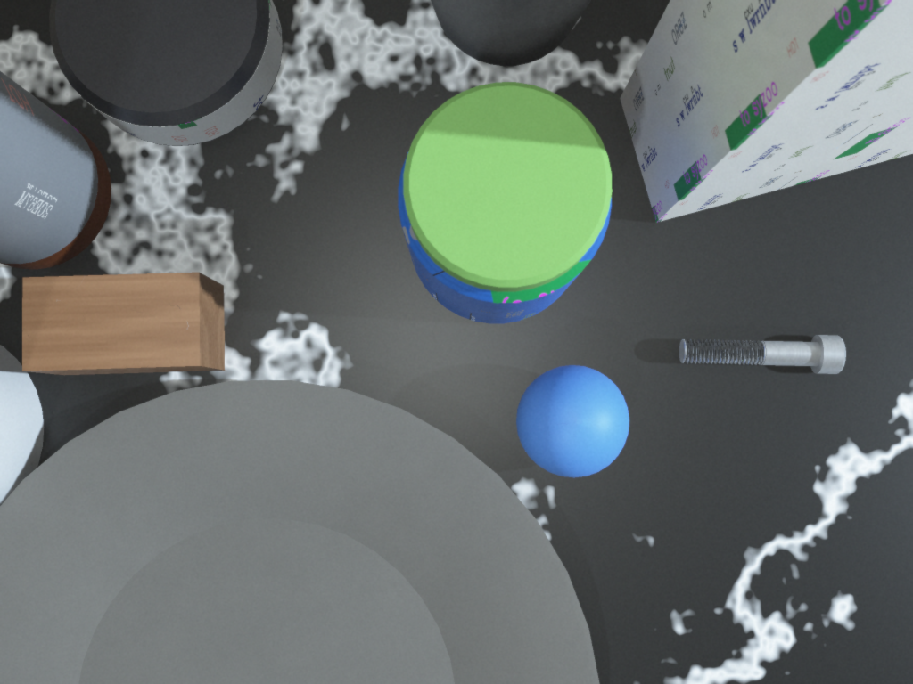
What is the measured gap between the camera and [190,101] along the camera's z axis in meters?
0.356

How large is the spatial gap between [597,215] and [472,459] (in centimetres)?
11.8

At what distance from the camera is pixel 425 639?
0.371m

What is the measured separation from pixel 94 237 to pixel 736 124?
0.845ft

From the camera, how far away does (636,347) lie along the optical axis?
1.258ft

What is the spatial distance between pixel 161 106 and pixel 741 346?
0.794ft

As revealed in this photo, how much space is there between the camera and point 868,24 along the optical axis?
0.191 metres

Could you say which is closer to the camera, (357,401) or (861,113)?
(861,113)

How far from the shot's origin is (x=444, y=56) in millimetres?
393

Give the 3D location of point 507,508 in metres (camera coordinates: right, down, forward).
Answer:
(0.020, 0.064, 0.362)

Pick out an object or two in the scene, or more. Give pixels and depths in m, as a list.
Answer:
- bolt (769, 353): 0.370 m
- ball (572, 421): 0.338 m

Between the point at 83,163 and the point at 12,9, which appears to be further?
the point at 12,9

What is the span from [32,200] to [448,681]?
23.7 cm

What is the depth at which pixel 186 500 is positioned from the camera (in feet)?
1.217

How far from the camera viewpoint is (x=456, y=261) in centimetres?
28.8

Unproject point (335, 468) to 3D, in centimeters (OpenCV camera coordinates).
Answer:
(-4.7, 5.0, 36.9)

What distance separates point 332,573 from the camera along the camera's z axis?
0.373 metres

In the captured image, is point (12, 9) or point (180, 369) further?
point (12, 9)
